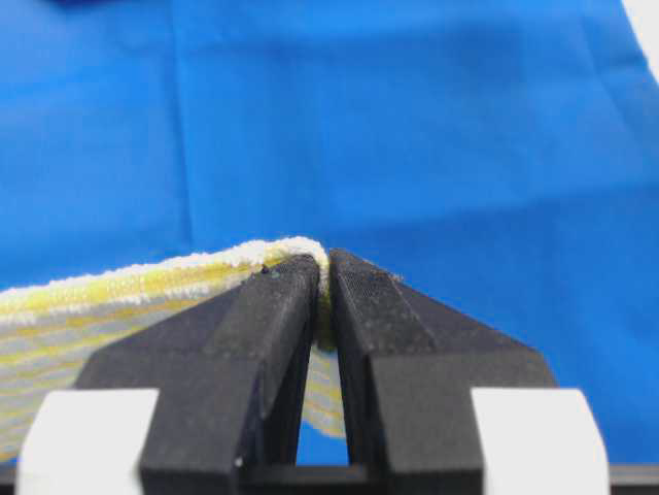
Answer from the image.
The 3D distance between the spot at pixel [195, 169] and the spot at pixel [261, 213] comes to five centimetres.
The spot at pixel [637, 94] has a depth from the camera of thirty-nine centimetres.
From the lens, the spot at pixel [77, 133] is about thirty-nine centimetres away.
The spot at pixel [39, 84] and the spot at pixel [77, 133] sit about five centimetres from each other.
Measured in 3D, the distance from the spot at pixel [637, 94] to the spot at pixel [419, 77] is thirteen centimetres.
